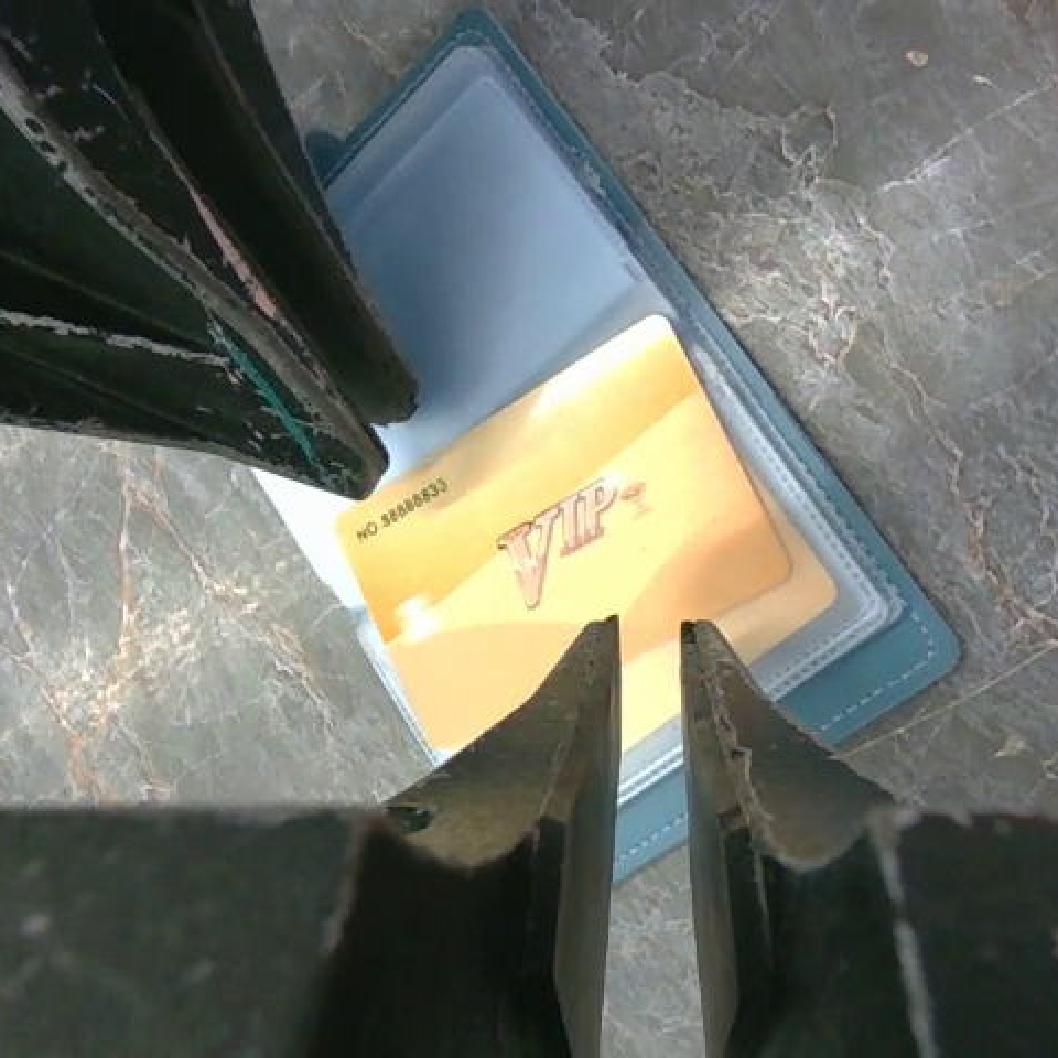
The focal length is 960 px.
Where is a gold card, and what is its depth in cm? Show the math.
Pixel: (589, 516)
Opposite edges: (480, 426), (667, 720)
Apparent size = √((667 - 480)² + (720 - 426)²) = 348 px
Real size ≈ 6.8 cm
Depth = focal length · real size / apparent size = 960 · 6.8 / 348 = 18.8 cm
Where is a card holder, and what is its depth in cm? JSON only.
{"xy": [510, 254], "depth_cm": 18.4}
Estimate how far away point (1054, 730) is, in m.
0.163
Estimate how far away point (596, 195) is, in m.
0.184
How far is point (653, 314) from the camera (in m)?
0.175
